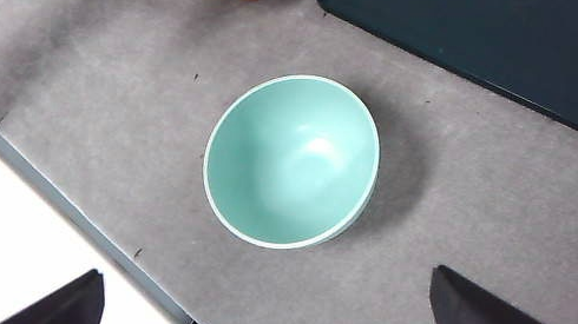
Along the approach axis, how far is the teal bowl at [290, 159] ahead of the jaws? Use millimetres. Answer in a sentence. For the fingertips to be even with the teal bowl at [290, 159], the arm must advance 267 mm.
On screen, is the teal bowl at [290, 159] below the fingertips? No.
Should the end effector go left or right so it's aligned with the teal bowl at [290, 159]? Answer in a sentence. Relative to the end effector, the teal bowl at [290, 159] falls on the right.
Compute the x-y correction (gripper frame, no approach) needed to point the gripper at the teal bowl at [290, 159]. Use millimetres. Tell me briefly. It's 17 mm to the right and 74 mm down.
